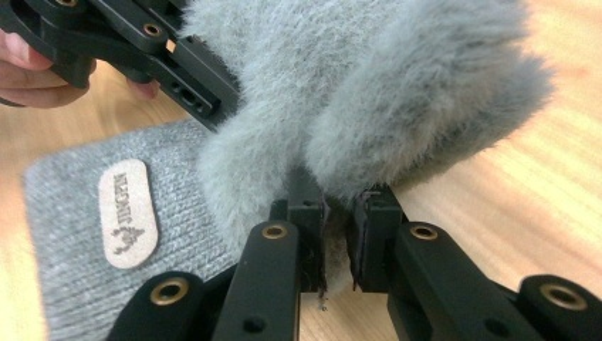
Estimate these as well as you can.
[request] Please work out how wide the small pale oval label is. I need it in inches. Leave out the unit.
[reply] 1.3
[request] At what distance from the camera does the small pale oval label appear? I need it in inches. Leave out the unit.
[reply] 7.1
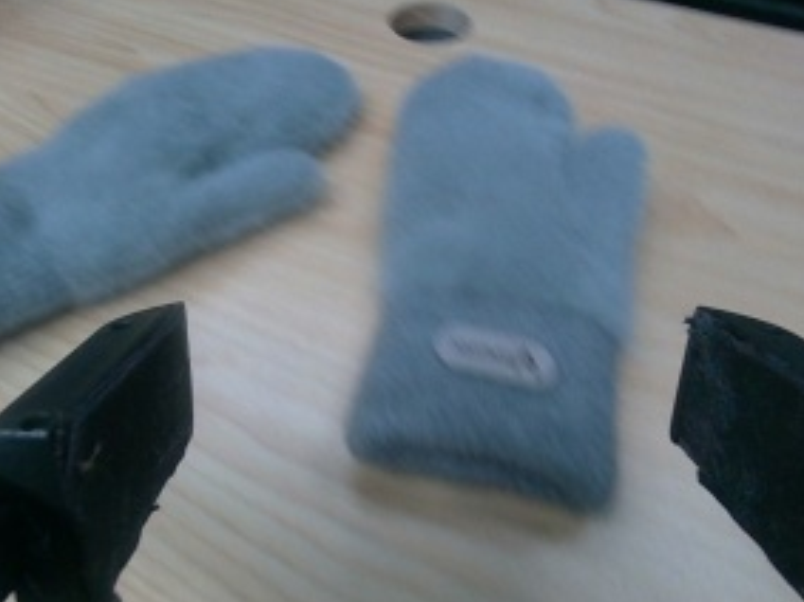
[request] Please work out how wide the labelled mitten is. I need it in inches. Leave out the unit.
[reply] 3.6
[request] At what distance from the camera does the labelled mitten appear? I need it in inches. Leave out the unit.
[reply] 8.7
